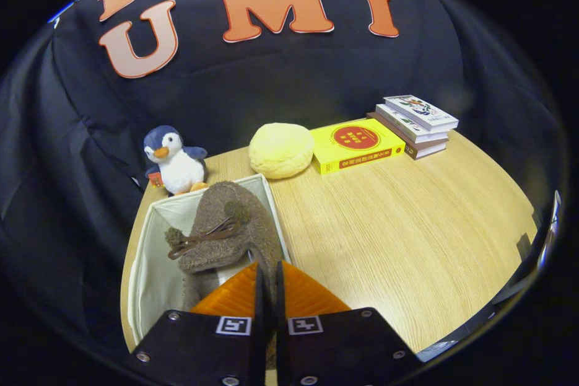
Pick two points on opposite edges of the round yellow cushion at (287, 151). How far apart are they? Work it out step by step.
Real size ≈ 15.8 cm
Opposite edges: (248, 151), (314, 151)
Size in pixels = 314 - 248 = 66 px
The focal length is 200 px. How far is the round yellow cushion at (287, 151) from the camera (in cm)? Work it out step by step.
Depth = focal length * real size / size in pixels = 200 * 15.8 / 66 = 47.9 cm
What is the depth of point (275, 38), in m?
0.478
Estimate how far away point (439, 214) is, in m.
0.324
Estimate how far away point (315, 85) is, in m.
0.609
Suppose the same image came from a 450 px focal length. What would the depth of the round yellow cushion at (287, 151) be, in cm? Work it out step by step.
Depth = focal length * real size / size in pixels = 450 * 15.8 / 66 = 107.7 cm
